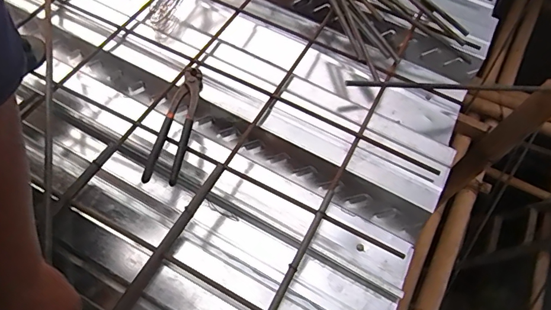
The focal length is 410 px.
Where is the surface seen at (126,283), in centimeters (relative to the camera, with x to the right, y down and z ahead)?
(-18.4, 15.9, 50.1)

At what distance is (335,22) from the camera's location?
820 millimetres

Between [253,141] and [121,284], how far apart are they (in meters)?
0.292

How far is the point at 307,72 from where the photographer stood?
33.56 inches

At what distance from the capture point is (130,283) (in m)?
0.501

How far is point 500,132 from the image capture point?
1.186 m

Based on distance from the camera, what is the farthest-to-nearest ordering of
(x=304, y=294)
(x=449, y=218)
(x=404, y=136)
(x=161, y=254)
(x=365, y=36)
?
(x=449, y=218)
(x=365, y=36)
(x=404, y=136)
(x=304, y=294)
(x=161, y=254)

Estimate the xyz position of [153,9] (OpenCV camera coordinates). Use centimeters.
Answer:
(-22.7, -27.1, 75.7)

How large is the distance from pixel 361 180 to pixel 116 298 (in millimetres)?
372

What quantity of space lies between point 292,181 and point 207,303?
239 millimetres

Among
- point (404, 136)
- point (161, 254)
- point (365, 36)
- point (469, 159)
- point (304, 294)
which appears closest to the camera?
point (161, 254)

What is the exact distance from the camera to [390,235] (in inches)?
23.91

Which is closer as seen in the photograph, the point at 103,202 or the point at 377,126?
the point at 103,202

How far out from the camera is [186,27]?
31.12 inches

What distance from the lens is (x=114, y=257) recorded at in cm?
51.8

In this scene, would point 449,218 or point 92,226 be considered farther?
point 449,218

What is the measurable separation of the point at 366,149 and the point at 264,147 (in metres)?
0.163

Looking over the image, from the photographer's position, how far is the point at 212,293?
0.505 m

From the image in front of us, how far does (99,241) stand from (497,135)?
1.117 meters

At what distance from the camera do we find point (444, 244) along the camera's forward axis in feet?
5.811

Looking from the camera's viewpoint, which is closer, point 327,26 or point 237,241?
point 237,241

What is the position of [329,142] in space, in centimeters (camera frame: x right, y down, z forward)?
(8.6, -2.1, 65.5)

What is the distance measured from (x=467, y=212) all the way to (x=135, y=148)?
1.628 meters
